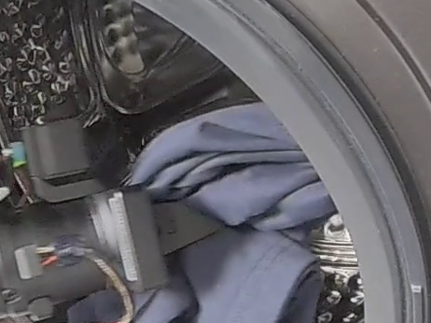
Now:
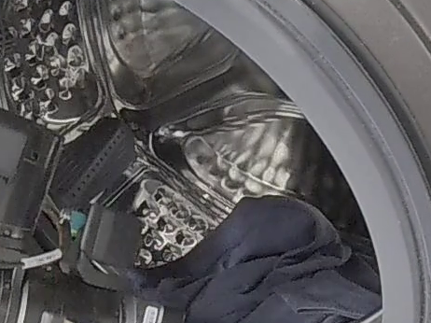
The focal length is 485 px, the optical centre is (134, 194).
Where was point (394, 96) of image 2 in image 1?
[373, 107]
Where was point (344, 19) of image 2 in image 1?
[323, 31]
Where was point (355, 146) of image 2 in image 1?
[335, 156]
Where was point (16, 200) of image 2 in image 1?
moved
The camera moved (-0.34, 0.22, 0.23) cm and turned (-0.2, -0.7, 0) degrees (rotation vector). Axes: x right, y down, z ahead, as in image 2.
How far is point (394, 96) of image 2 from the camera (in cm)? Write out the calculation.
Same point in image 1: (373, 107)
Lens distortion: too large to triangulate
Depth by eye ≈ 12.0 cm
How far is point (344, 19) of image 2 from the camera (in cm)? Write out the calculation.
Same point in image 1: (323, 31)
Lens distortion: too large to triangulate
Depth by eye ≈ 11.7 cm
